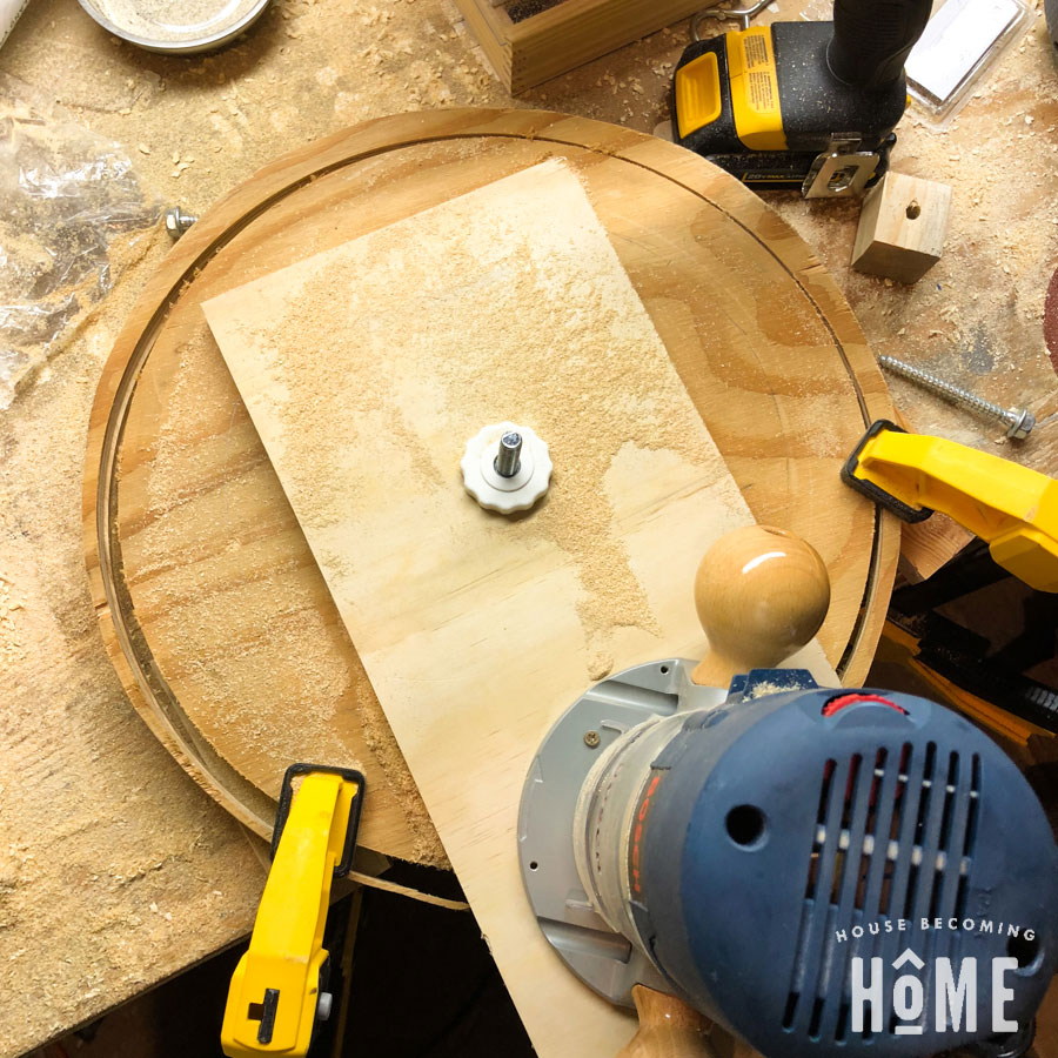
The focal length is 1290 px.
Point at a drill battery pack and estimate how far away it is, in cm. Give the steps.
Position in the image: (783, 112)
Opposite edges: (675, 76), (891, 147)
Size in the image = √((891 − 675)² + (147 − 76)²) = 227 px
Physical size ≈ 12.0 cm
Depth = focal length × physical size / size in the image = 1290 × 12.0 / 227 = 68.2 cm
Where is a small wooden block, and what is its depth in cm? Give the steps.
Position in the image: (902, 227)
Opposite edges: (878, 274), (925, 180)
Size in the image = √((925 − 878)² + (274 − 180)²) = 105 px
Physical size ≈ 5.6 cm
Depth = focal length × physical size / size in the image = 1290 × 5.6 / 105 = 68.8 cm
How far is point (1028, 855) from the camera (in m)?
0.458
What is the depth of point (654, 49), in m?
0.745
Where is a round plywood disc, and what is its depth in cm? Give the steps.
Position in the image: (238, 528)
Opposite edges: (96, 593), (814, 263)
Size in the image = √((814 − 96)² + (593 − 263)²) = 790 px
Physical size ≈ 37.5 cm
Depth = focal length × physical size / size in the image = 1290 × 37.5 / 790 = 61.2 cm
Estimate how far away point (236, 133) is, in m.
0.716
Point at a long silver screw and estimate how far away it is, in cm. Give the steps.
Position in the image: (964, 397)
Opposite edges: (878, 357), (1031, 429)
Size in the image = √((1031 − 878)² + (429 − 357)²) = 169 px
Physical size ≈ 9.0 cm
Depth = focal length × physical size / size in the image = 1290 × 9.0 / 169 = 68.7 cm
